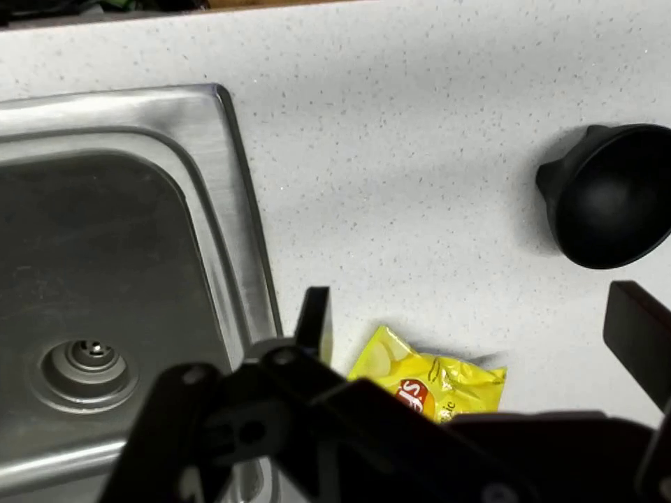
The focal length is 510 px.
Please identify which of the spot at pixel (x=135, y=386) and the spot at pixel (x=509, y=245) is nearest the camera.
spot at pixel (x=509, y=245)
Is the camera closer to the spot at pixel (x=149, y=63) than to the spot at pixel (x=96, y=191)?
Yes
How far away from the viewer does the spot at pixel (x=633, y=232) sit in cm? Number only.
41.9
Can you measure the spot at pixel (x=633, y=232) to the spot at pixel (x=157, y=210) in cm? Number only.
44.2
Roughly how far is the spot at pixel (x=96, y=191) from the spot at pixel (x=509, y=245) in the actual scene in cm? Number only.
38.9
